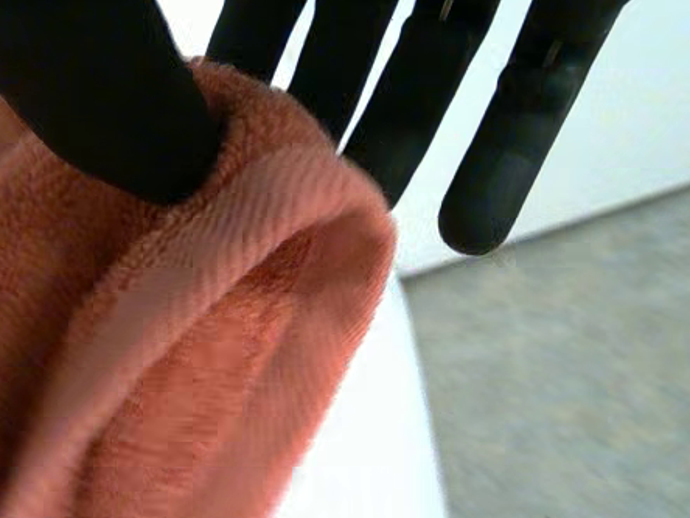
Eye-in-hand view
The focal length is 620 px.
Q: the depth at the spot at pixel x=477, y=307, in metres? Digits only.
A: 0.82
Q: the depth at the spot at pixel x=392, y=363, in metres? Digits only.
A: 0.64
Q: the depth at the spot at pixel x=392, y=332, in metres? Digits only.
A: 0.70
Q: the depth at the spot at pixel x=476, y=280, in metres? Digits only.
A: 0.85
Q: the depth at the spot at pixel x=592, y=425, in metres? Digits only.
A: 0.67
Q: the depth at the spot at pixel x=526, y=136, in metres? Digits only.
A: 0.14
